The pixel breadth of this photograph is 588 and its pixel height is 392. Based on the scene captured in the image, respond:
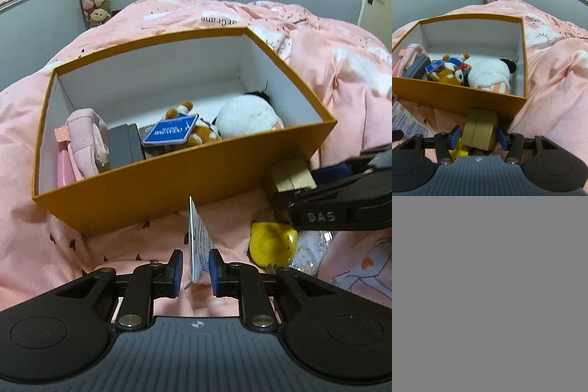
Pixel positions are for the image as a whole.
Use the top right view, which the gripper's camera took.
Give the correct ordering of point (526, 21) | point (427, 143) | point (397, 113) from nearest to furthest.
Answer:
point (427, 143) < point (397, 113) < point (526, 21)

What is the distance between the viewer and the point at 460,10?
555 millimetres

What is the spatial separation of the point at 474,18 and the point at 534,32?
0.689ft

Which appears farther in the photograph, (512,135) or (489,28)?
(489,28)

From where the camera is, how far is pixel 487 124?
6.30 inches

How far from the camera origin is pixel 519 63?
0.670 ft

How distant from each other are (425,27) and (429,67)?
18.1 cm

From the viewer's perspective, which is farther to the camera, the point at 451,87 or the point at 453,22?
the point at 453,22

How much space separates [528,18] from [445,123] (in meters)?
0.66

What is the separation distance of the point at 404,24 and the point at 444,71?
138.4 centimetres

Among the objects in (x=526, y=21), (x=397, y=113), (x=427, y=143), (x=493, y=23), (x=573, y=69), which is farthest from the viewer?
(x=526, y=21)

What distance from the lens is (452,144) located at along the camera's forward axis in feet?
0.30

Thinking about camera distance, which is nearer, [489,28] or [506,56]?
[489,28]

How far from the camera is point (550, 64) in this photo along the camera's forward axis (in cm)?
20.0

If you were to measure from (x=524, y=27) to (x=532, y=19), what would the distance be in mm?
284

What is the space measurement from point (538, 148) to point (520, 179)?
1.31 inches

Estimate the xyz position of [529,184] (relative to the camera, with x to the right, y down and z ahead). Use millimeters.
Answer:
(18, 37, 35)

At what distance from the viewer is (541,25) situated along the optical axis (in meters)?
0.32

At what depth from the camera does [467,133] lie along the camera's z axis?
6.29 inches

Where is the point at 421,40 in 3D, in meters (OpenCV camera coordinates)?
(-0.211, -0.187, 0.272)

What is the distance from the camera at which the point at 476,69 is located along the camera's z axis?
0.681 feet

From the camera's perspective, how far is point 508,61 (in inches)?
8.89

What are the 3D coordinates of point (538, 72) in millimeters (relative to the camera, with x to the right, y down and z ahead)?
(98, -51, 207)
